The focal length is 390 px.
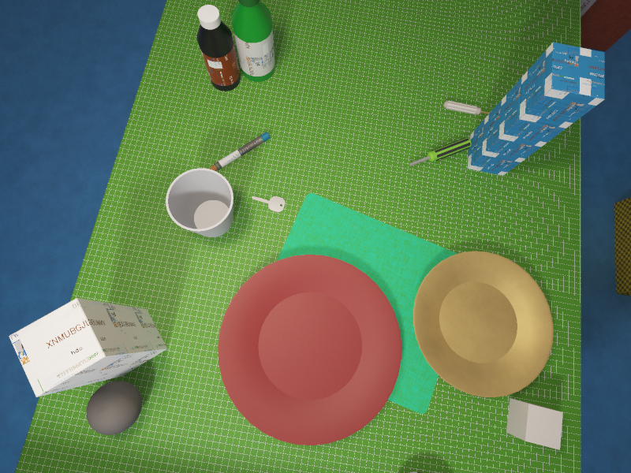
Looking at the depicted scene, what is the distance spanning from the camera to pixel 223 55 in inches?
23.69

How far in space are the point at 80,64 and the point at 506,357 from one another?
6.269 ft

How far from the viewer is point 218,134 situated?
66.5 centimetres

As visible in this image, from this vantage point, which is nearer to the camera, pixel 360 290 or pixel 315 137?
pixel 360 290

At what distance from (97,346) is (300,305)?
28.7 centimetres

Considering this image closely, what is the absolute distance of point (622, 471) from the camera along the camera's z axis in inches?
54.94

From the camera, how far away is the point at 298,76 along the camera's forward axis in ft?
2.297

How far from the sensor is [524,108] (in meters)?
0.509

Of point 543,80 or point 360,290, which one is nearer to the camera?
point 543,80

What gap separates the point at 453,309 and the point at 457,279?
1.87 inches

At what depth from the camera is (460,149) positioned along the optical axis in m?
0.667

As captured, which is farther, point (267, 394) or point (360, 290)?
point (360, 290)

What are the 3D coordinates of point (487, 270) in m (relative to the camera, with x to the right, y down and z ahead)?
(0.273, 0.053, 0.621)

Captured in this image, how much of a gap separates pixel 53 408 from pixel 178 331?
0.196m

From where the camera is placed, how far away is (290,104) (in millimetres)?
686

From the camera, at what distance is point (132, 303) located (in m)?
0.591

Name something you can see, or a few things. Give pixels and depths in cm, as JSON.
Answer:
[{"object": "screwdriver", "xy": [463, 108], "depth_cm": 68.9}, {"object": "plate", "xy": [309, 349], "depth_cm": 58.5}, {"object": "ball", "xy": [113, 407], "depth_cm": 49.7}, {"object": "key", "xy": [273, 202], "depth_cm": 63.7}]

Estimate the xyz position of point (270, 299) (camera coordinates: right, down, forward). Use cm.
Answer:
(-6.8, 9.7, 59.6)
